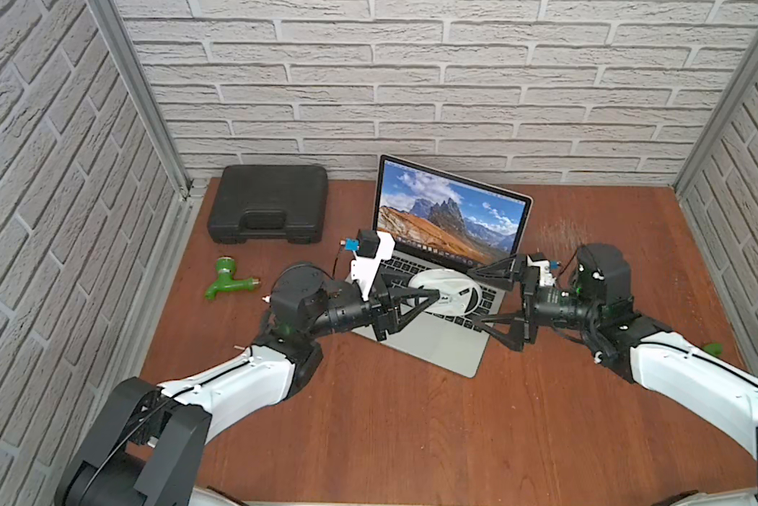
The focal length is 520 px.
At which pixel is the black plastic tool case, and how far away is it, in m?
(251, 197), 1.131 m
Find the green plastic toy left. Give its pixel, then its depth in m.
(226, 280), 1.035 m
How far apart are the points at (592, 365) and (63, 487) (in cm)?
80.8
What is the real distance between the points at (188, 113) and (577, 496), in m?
1.040
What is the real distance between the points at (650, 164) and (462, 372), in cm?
68.9
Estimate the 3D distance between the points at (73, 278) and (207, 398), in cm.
51.9
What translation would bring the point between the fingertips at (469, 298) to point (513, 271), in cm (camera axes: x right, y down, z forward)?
5.3, -4.6, -7.5
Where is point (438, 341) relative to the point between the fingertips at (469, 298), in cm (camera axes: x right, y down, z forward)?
-3.6, 9.8, 16.5
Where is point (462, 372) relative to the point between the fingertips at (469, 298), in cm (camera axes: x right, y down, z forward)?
0.4, 14.8, 13.0
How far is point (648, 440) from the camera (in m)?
0.867
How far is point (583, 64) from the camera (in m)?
1.030
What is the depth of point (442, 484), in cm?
82.2
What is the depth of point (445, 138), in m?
1.167
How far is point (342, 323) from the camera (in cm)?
71.3
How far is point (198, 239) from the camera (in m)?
1.131
